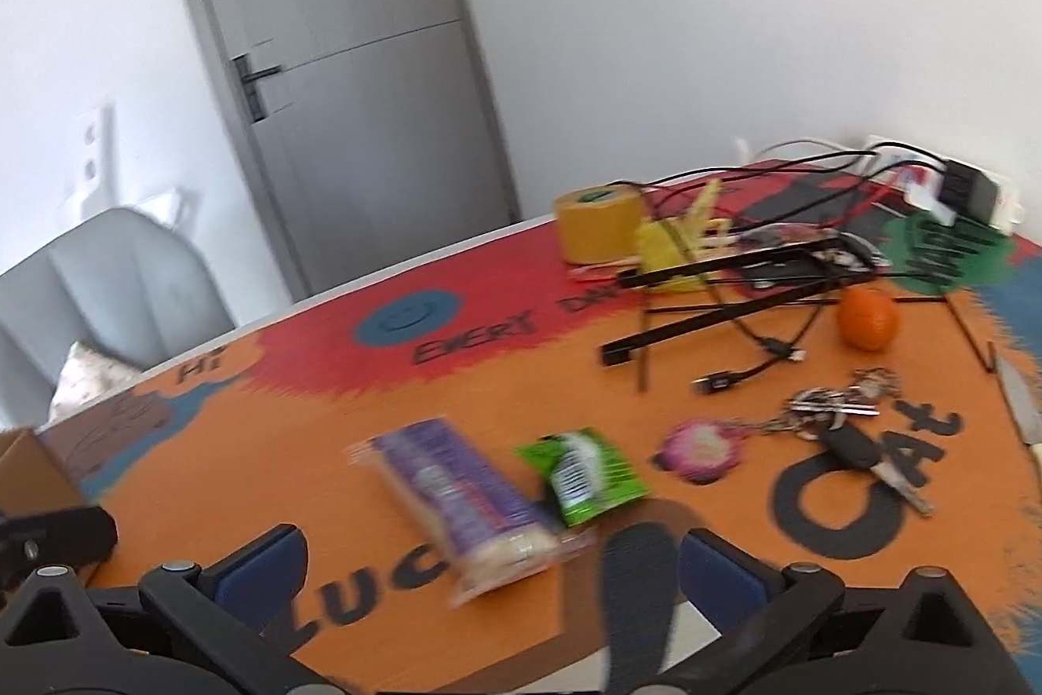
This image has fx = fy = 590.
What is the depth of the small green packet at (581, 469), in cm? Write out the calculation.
Real size ~ 4.3 cm
Edge pixels: (558, 434), (609, 511)
Apparent size = sqrt((609 - 558)**2 + (511 - 434)**2) = 92 px
Distance from the camera = focal length * real size / apparent size = 590 * 4.3 / 92 = 27.6 cm
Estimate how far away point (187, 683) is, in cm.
5.4
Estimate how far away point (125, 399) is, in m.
0.52
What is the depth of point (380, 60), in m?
1.68
